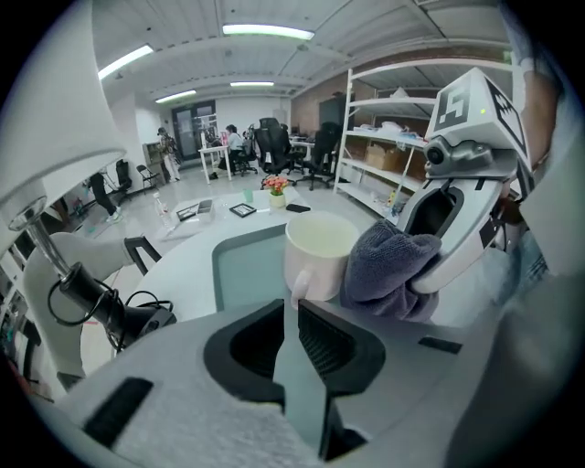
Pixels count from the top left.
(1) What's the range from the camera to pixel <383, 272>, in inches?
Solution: 2.8 inches
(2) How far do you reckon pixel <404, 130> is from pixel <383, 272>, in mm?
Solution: 1813 millimetres
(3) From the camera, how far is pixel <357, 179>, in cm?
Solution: 247.1 centimetres
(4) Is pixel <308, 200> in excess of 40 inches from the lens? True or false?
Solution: True
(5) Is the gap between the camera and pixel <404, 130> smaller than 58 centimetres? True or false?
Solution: False
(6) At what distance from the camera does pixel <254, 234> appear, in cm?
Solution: 26.6 centimetres
